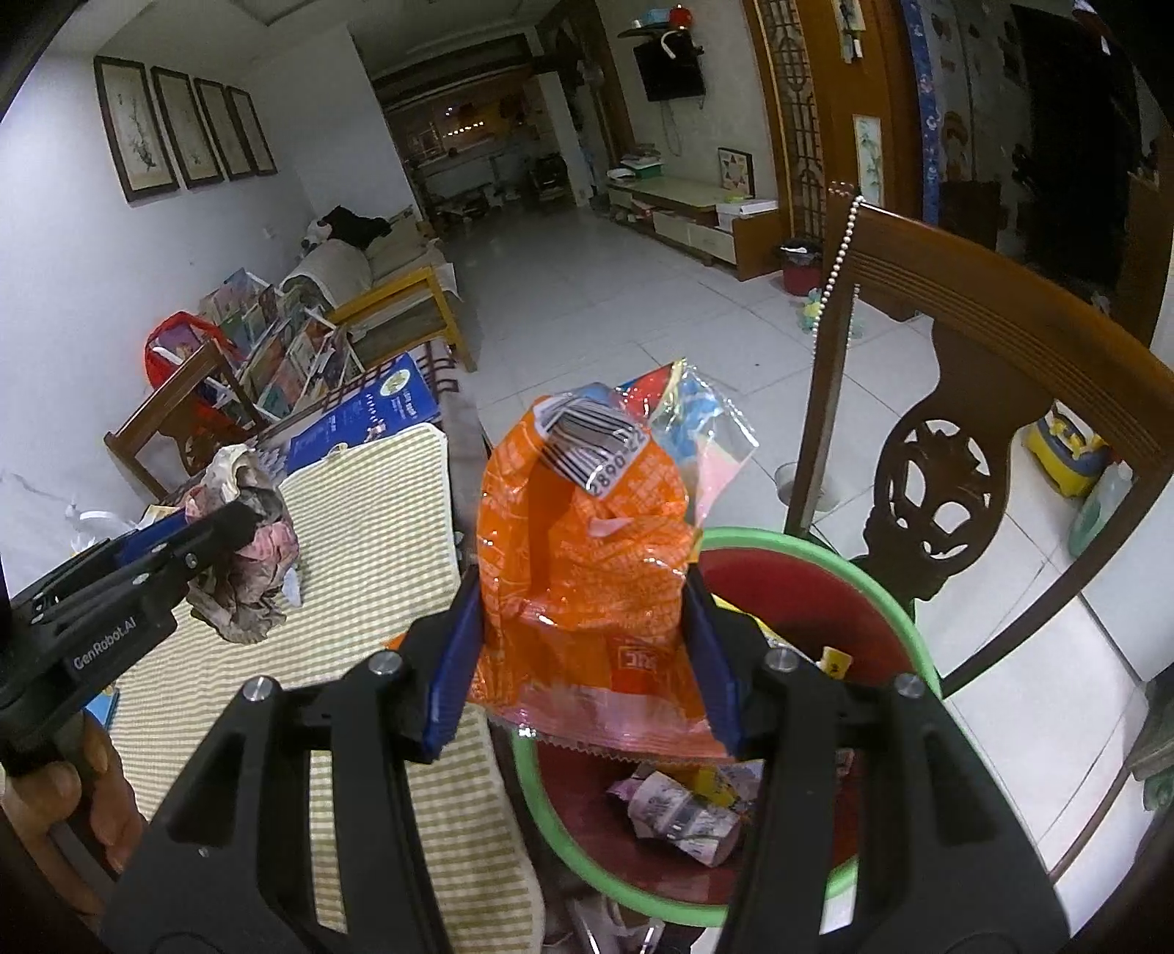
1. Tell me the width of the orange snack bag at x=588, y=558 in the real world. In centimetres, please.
5.0 centimetres
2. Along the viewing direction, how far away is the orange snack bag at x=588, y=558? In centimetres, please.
10.8 centimetres
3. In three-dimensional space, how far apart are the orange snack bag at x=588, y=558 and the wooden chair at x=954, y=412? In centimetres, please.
40.4 centimetres
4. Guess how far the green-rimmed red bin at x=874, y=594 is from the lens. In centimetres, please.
22.7 centimetres
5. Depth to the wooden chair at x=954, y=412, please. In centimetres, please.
31.2 centimetres
